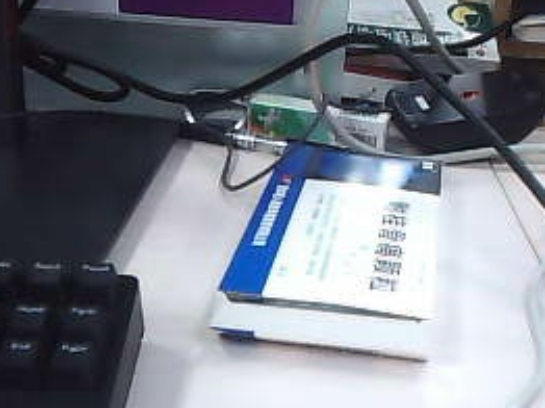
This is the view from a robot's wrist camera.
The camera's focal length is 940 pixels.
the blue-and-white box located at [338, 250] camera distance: 45.8 cm
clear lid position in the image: Clear lid not visible
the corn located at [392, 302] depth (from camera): Not visible
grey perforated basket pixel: Not in this picture
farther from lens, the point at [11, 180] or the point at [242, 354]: The point at [11, 180]
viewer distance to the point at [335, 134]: 58.8 cm
